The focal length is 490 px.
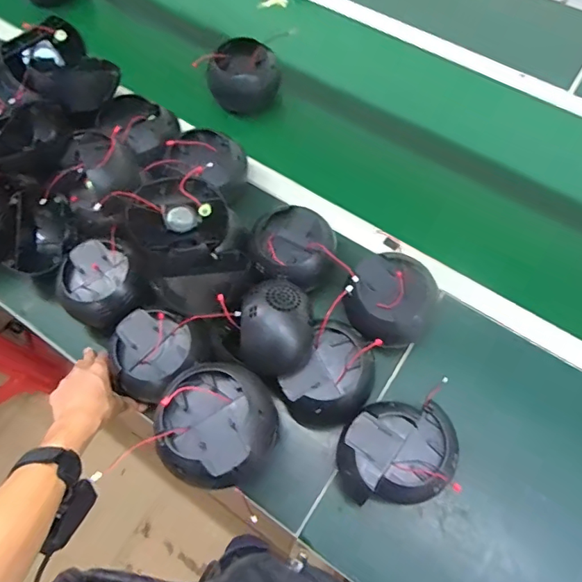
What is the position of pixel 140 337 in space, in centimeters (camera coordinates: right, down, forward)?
(-20.2, 6.1, 66.5)

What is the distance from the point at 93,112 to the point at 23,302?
32.5 cm

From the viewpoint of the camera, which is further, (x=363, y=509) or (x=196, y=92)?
(x=196, y=92)

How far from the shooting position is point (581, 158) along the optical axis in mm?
1095

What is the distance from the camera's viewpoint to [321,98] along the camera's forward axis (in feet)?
3.785

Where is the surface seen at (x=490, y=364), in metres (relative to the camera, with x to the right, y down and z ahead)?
(0.278, 0.102, 0.675)

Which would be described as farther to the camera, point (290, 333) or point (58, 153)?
point (58, 153)

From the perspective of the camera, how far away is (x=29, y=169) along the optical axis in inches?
29.57

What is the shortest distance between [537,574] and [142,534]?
0.990m

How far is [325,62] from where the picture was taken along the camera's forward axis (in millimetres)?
1092

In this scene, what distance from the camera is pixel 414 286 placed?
2.177 ft

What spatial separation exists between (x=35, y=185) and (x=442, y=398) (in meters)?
0.695

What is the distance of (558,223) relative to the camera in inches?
44.58

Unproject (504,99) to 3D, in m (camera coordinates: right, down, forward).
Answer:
(0.521, -0.467, 1.152)

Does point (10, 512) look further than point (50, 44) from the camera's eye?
No

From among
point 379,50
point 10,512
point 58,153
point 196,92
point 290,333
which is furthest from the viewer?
point 196,92

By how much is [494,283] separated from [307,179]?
560mm

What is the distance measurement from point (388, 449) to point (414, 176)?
878mm

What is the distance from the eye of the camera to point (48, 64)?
75.3cm

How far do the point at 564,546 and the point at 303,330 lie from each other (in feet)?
1.368

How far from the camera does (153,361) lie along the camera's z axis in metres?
0.654

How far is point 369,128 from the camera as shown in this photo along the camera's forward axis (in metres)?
1.216

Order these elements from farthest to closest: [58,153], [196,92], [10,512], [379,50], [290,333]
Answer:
[196,92]
[379,50]
[58,153]
[290,333]
[10,512]
